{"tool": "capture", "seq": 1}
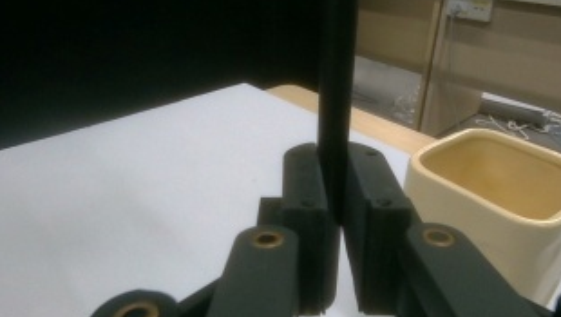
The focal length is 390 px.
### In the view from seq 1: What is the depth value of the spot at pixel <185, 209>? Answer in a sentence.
The z-distance from the camera to the spot at pixel <185, 209> is 36.2 cm.

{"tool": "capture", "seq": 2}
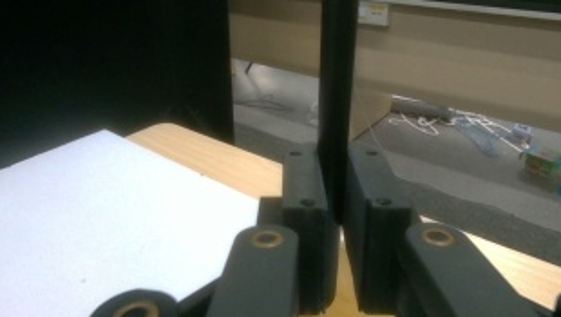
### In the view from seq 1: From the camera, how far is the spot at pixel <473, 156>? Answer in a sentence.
The distance between the lens and the spot at pixel <473, 156> is 25.3 cm.

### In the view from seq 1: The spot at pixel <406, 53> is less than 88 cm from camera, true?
no

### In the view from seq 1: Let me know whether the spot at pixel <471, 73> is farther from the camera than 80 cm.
yes

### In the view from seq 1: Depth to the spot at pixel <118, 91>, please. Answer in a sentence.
Relative to the camera, the spot at pixel <118, 91> sits at a depth of 92.4 cm.

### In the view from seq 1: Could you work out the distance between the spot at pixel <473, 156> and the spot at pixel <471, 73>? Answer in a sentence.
The spot at pixel <473, 156> and the spot at pixel <471, 73> sit about 140.5 cm from each other.

